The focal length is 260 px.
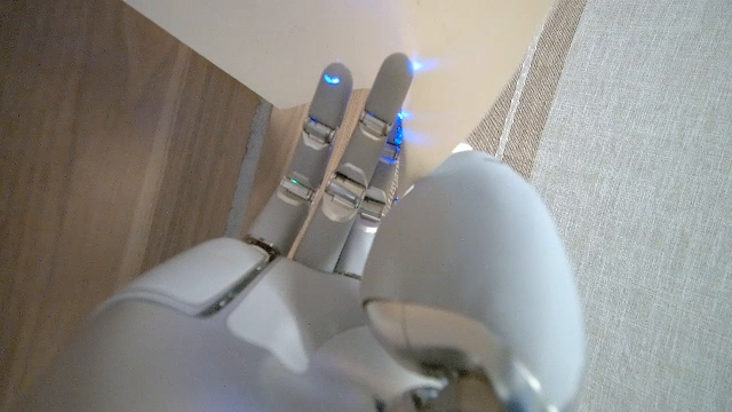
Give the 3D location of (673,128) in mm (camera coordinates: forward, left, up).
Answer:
(355, -419, 111)

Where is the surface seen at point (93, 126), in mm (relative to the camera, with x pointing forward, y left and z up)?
(153, 165, 49)

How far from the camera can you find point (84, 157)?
0.15m

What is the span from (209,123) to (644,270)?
1.804 feet

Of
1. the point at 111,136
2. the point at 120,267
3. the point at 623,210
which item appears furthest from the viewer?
the point at 623,210

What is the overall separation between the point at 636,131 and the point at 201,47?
0.54 metres

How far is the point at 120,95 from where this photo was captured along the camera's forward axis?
16.0 cm

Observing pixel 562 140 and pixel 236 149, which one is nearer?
pixel 236 149

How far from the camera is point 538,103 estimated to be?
414 millimetres

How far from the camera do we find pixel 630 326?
0.35 meters

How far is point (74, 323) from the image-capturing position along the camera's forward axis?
170 mm

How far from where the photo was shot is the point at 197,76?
0.641 feet

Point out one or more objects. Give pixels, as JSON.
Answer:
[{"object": "cream sheet", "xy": [378, 36]}]

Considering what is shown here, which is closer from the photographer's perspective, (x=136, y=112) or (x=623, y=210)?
(x=136, y=112)

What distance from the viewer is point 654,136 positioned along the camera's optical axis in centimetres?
36.1

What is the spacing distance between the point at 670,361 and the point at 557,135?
31.7cm

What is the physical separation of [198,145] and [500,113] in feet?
1.43

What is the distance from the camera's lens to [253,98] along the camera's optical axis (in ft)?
0.79
